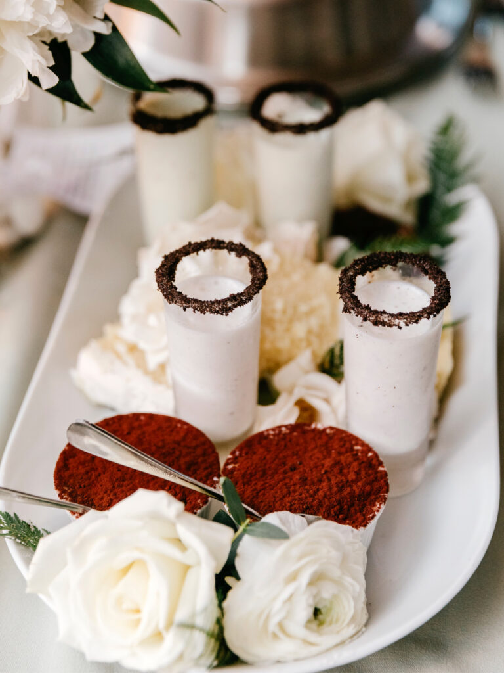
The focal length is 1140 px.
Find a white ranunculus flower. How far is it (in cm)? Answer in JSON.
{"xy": [296, 591], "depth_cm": 37.3}
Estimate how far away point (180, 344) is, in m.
0.45
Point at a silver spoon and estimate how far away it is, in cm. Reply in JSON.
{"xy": [134, 457], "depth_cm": 42.0}
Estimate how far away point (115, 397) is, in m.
0.50
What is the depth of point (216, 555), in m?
0.38
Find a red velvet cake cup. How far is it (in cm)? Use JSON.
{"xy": [311, 474], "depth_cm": 43.2}
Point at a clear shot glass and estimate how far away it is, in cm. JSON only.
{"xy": [394, 357], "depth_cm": 42.7}
